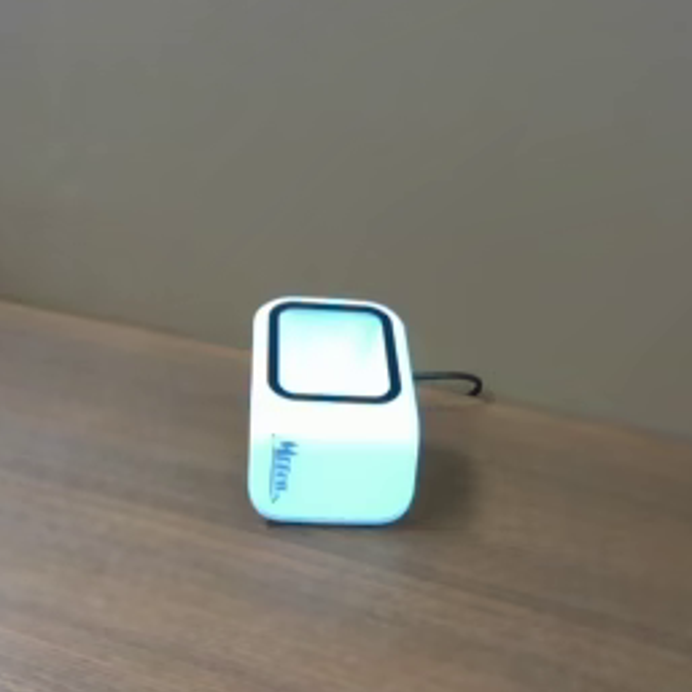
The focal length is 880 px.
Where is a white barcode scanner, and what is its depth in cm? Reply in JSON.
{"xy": [332, 461], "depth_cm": 45.6}
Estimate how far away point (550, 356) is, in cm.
61.7
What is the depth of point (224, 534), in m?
0.45
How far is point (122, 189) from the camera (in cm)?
66.6
